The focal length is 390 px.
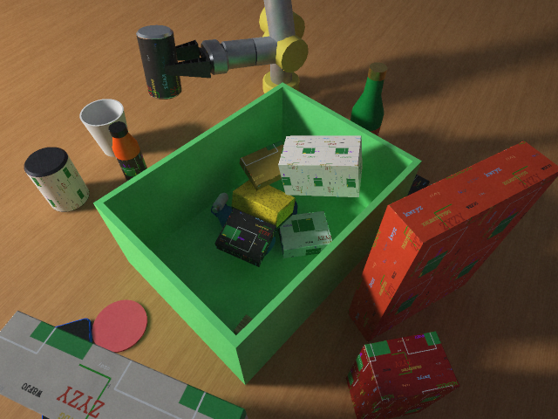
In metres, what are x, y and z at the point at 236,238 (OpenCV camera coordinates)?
(-0.069, 0.047, 0.630)

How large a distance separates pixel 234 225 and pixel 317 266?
192 millimetres

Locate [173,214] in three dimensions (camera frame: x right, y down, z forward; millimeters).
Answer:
(-190, 9, 694)

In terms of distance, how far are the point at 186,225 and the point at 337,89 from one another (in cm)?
54.2

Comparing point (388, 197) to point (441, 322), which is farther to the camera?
point (441, 322)

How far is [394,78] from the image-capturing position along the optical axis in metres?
1.032

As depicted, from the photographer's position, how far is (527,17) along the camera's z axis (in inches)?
48.64

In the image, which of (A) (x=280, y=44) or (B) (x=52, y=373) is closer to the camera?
(B) (x=52, y=373)

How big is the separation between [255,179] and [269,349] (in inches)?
11.05

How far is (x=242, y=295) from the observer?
651 mm

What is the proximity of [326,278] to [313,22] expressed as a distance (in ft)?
3.063

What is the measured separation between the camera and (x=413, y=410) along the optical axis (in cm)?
52.2

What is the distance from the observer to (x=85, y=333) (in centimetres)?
60.5

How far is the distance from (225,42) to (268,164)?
27.8 centimetres

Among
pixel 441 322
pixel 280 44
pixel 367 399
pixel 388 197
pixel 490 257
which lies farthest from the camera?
pixel 280 44

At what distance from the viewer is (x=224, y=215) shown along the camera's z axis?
69.9 cm

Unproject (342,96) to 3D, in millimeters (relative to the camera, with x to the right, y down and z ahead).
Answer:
(160, -287, 984)

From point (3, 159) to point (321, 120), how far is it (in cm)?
69.4

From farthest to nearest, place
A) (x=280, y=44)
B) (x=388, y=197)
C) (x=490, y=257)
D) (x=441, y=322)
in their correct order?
1. (x=280, y=44)
2. (x=490, y=257)
3. (x=441, y=322)
4. (x=388, y=197)

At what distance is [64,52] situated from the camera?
109.7cm

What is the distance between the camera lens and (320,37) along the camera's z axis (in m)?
1.152

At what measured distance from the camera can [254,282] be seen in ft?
2.185
